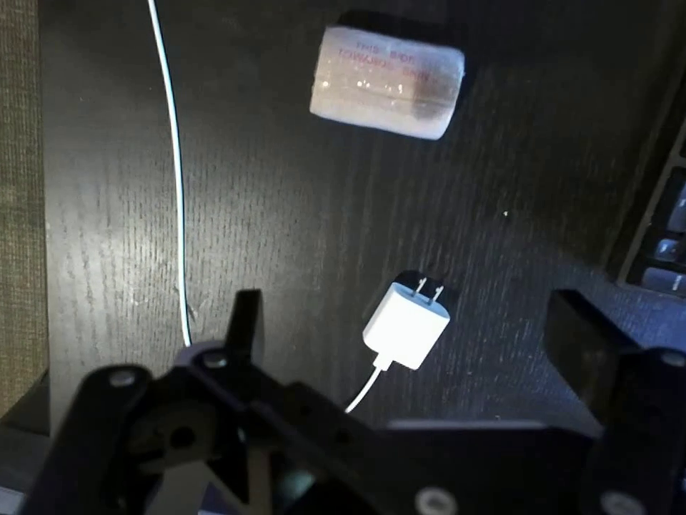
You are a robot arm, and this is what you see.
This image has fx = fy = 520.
Question: At what distance from the camera does the spot at pixel (389, 61) appear?
Answer: around 282 millimetres

Question: Please report the distance between the lens and the wrapped roll @ (387, 85).
Answer: around 282 millimetres

Question: Depth of the white charger @ (406, 330) from the viewer?
Answer: around 351 millimetres

Question: Is the gap between the camera and the dark desk @ (292, 244) smaller than 700 millimetres?
Answer: yes

Question: Of the two, the spot at pixel (84, 433) and the spot at pixel (245, 26), which one is farther back?
Answer: the spot at pixel (245, 26)

Question: Find the distance between the spot at pixel (522, 93) and the camera.
Answer: around 328 millimetres

Question: Between the dark desk @ (292, 244) and the wrapped roll @ (387, 85), how far is it?
Answer: around 125 millimetres

